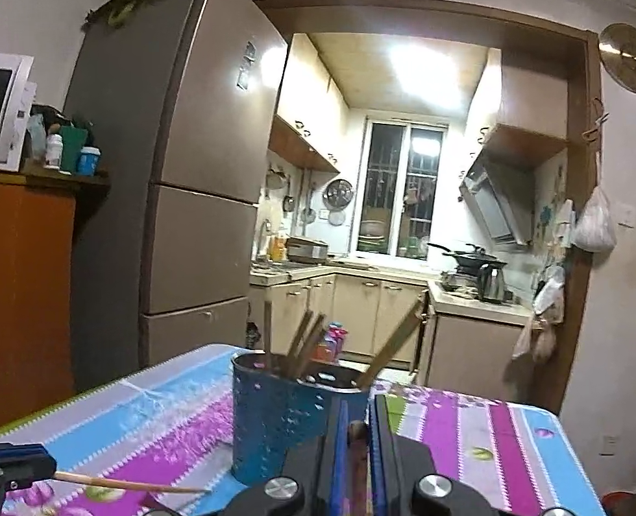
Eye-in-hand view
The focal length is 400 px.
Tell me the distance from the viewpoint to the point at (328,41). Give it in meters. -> about 2.41 m
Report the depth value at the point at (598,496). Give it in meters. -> about 1.26 m
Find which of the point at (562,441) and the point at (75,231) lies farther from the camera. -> the point at (75,231)
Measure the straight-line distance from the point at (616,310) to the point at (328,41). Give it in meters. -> about 2.32 m
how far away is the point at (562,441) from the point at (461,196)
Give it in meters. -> about 3.26 m
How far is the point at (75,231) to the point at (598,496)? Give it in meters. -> about 2.41 m
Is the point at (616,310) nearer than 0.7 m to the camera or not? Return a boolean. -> false
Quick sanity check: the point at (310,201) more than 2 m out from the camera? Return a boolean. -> true
